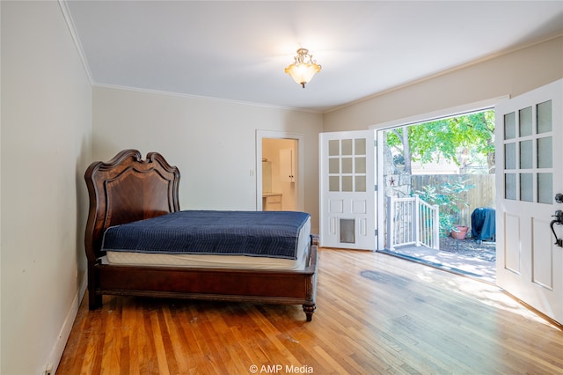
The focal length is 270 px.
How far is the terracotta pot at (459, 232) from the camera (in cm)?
539.8
